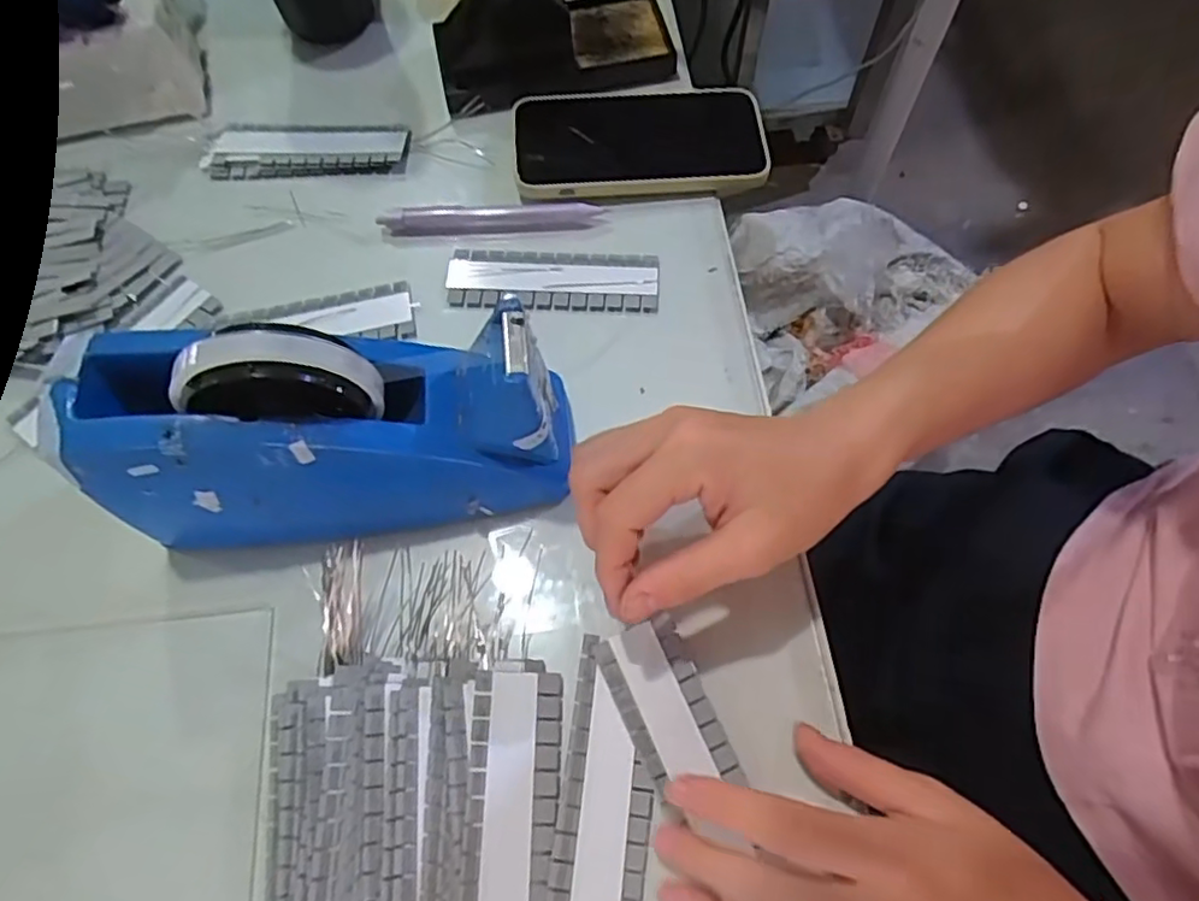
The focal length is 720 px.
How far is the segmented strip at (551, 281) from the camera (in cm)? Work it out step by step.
Opposite edges: (446, 278), (659, 284)
Real size: about 12.7 cm
Apparent size = sqrt((659 - 446)^2 + (284 - 278)^2) = 213 px
Depth = focal length * real size / apparent size = 720 * 12.7 / 213 = 42.9 cm
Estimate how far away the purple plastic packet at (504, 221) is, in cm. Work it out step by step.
Opposite edges: (375, 223), (603, 217)
Real size: about 14.0 cm
Apparent size = sqrt((603 - 375)^2 + (223 - 217)^2) = 228 px
Depth = focal length * real size / apparent size = 720 * 14.0 / 228 = 44.2 cm
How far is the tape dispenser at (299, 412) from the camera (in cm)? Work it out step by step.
Opposite edges: (39, 452), (569, 406)
Real size: about 24.6 cm
Apparent size = sqrt((569 - 39)^2 + (452 - 406)^2) = 532 px
Depth = focal length * real size / apparent size = 720 * 24.6 / 532 = 33.3 cm
